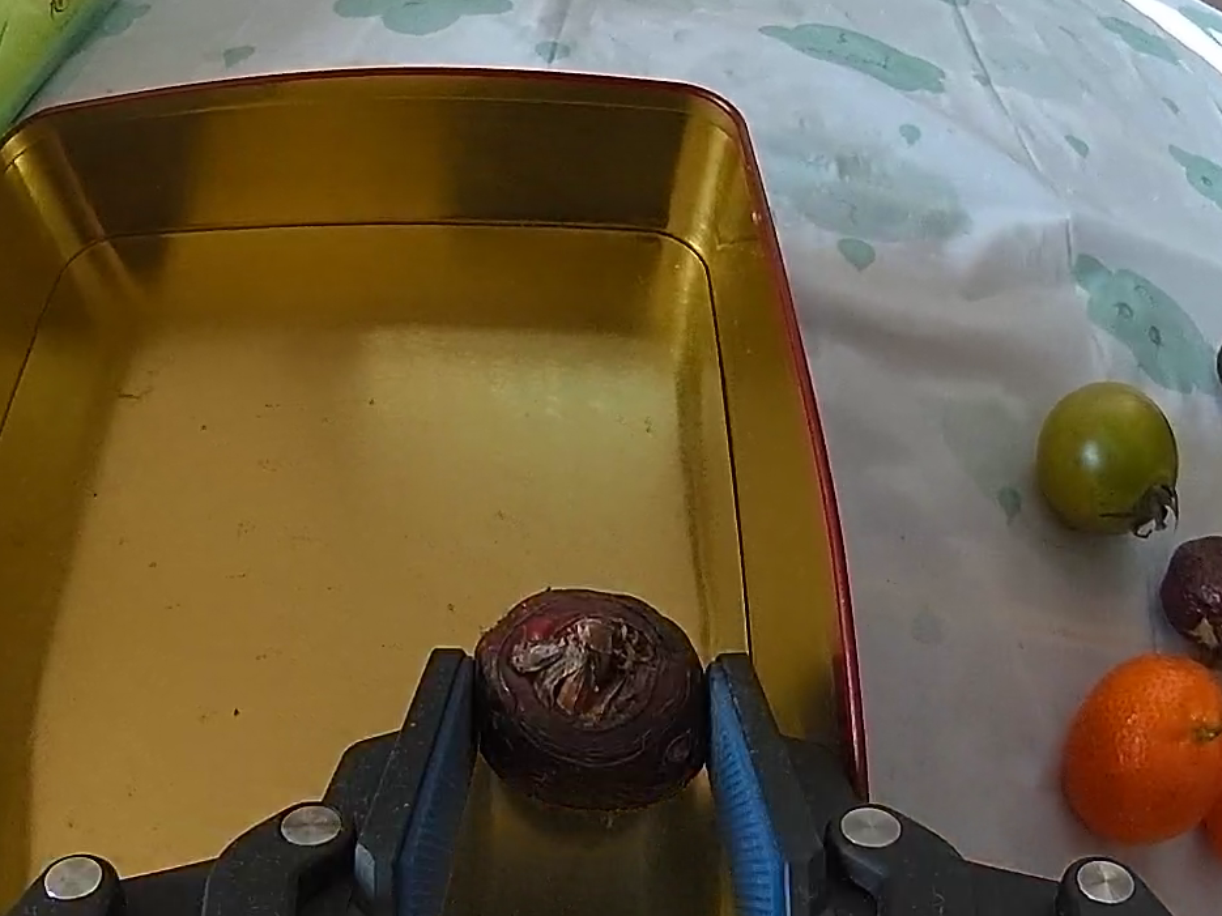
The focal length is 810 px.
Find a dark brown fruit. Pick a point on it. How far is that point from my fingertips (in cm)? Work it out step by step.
Where the fingertips would meet: at (584, 674), depth ≈ 13.1 cm
Dark brown fruit: at (590, 714), depth ≈ 10.9 cm
Forward = object depth - fingertip depth = 10.9 - 13.1 = -2.2 cm
Right of the fingertips ≈ 0.1 cm
Down from the fingertips ≈ 0.0 cm
Total distance = √(forward² + right² + down²) = √((-2.2)² + 0.1² + 0.0²) = 2.2 cm
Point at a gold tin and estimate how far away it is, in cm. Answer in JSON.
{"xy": [269, 417], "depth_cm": 16.7}
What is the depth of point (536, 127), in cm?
16.6
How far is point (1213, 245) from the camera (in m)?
0.23
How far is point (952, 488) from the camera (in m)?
0.17
